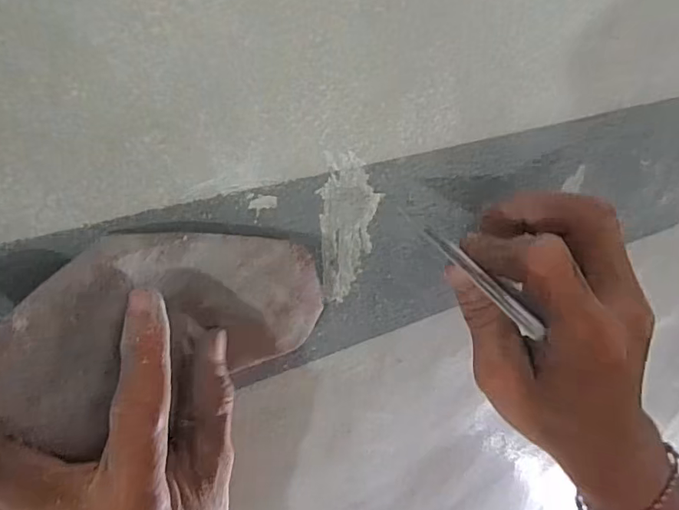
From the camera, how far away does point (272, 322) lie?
219 millimetres

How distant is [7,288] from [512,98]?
219 millimetres

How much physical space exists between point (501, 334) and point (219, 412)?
12.2cm

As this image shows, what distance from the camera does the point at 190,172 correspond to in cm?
17.7

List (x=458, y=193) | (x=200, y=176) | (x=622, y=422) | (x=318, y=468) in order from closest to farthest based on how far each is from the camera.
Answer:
(x=200, y=176), (x=622, y=422), (x=458, y=193), (x=318, y=468)

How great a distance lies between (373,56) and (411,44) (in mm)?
17

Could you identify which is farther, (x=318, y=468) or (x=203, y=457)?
(x=318, y=468)

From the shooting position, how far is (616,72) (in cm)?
26.8

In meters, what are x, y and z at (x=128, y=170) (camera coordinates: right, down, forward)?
(-0.071, -0.028, 0.165)

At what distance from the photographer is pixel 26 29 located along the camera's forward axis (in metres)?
0.132

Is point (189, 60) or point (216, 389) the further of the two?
point (216, 389)

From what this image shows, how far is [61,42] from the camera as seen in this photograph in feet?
0.451

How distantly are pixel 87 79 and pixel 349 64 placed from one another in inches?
3.59

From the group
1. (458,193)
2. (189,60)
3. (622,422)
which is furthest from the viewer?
(458,193)

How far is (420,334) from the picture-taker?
292 millimetres

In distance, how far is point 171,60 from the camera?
6.13 inches

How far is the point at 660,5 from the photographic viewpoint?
261 millimetres

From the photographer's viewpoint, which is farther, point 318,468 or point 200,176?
point 318,468

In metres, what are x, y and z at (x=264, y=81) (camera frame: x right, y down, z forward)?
(-0.027, -0.060, 0.175)

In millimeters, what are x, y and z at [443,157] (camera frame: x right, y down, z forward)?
(46, -44, 236)

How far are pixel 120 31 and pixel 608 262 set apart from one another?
0.627ft

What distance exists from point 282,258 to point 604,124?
0.193 metres

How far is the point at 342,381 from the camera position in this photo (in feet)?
0.910
